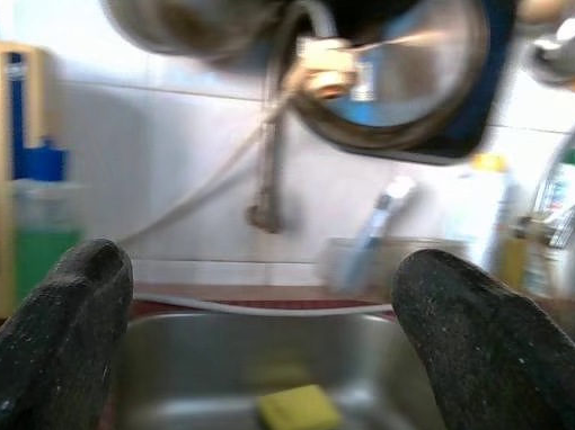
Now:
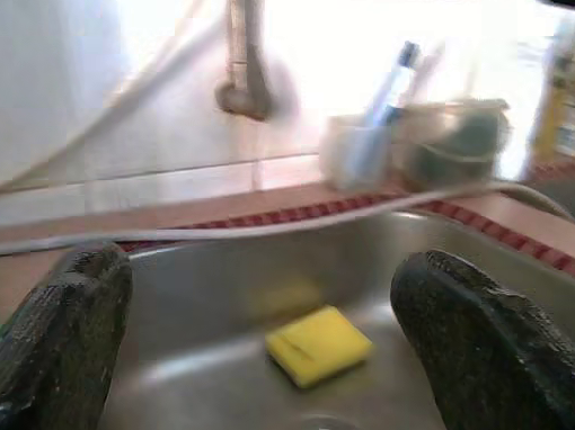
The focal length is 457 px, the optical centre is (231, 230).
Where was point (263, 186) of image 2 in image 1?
[272, 282]
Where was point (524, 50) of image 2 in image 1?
[477, 208]
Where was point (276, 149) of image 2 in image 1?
[285, 256]
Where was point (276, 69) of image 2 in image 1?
[291, 200]
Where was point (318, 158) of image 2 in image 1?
[316, 267]
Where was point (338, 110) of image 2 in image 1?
[335, 235]
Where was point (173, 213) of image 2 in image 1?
[201, 291]
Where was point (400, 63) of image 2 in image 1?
[378, 207]
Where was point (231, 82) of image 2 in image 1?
[255, 205]
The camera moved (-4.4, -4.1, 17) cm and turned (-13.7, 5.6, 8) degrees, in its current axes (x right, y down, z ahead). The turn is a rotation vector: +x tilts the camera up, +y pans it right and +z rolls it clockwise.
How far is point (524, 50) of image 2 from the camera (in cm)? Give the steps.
Match in image 1: (477, 208)
Lens distortion: small
Corrected for the turn = (477, 208) rotated by (13.7, -5.6, -8) degrees = (419, 67)
Parallax in x = 419 - 524 = -105 px
Pixels from centre = 419 - 231 = 188 px
Depth = (focal length · move right - pixels from centre · move ahead) / parallax = (457 · (-4.4) - 188 · 17) / (-105) = (-2010.8 - 3196) / (-105) = -5206.8 / (-105) = 49.6 cm
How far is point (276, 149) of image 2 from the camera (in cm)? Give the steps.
Match in image 1: (285, 256)
Lens distortion: small
Corrected for the turn = (285, 256) rotated by (13.7, -5.6, -8) degrees = (236, 141)
Parallax in x = 236 - 276 = -40 px
Pixels from centre = 236 - 231 = 5 px
Depth = (focal length · move right - pixels from centre · move ahead) / parallax = (457 · (-4.4) - 5 · 17) / (-40) = (-2010.8 - 85) / (-40) = -2095.8 / (-40) = 52.4 cm
